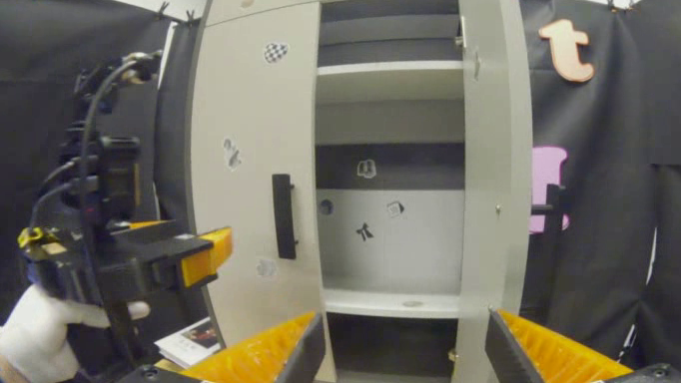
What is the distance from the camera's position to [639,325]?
69.6 centimetres

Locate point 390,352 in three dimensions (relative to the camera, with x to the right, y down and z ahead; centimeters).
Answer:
(10.0, 42.3, 64.7)

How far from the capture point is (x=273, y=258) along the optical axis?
1.735ft

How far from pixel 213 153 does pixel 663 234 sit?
1312 mm

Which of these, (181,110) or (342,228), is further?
(181,110)

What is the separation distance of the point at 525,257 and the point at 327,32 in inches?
25.93

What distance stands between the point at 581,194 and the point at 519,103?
89.1 cm

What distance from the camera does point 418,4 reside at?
18.30 inches

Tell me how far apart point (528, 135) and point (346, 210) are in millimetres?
650

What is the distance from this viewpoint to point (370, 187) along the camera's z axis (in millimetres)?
787

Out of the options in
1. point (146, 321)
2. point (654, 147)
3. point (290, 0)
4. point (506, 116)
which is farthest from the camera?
point (146, 321)

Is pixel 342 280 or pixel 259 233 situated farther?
pixel 342 280

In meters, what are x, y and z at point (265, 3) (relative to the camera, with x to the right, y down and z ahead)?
(-0.162, -0.398, 0.496)

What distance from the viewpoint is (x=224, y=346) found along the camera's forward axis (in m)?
0.62

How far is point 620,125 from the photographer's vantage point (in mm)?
731

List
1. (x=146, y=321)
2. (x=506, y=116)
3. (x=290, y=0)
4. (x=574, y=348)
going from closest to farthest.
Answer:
1. (x=574, y=348)
2. (x=506, y=116)
3. (x=290, y=0)
4. (x=146, y=321)

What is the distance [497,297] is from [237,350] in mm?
197

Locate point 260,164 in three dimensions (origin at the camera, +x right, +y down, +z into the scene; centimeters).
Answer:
(-13.2, -5.0, 50.9)

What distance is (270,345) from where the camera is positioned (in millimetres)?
116

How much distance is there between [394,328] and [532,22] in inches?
46.75

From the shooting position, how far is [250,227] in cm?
53.0

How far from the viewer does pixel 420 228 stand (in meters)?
0.76

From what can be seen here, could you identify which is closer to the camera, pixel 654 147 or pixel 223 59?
pixel 223 59
